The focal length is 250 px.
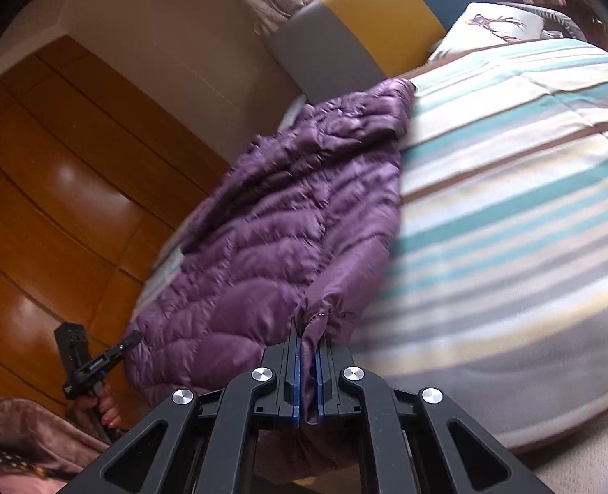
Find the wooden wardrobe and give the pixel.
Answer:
(59, 192)

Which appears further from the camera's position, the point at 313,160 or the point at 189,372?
the point at 313,160

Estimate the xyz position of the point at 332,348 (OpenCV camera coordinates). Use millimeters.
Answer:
(12, 43, 102)

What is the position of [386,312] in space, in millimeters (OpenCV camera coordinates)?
(61, 47, 176)

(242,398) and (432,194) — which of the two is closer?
(242,398)

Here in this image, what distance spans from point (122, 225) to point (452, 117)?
137.0cm

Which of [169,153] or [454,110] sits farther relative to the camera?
[169,153]

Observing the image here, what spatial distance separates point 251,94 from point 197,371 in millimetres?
1603

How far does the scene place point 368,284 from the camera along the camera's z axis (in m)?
0.139

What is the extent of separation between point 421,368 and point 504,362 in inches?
2.13

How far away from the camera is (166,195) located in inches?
51.91

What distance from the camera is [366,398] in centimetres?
6.6

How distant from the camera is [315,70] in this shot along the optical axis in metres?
0.953

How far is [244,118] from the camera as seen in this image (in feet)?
4.954

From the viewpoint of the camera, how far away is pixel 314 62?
930 millimetres

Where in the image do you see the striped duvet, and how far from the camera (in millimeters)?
[511,201], 146 millimeters

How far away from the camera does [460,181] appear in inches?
7.47

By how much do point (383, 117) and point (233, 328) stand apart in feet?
0.903

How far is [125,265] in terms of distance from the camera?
1.012 meters
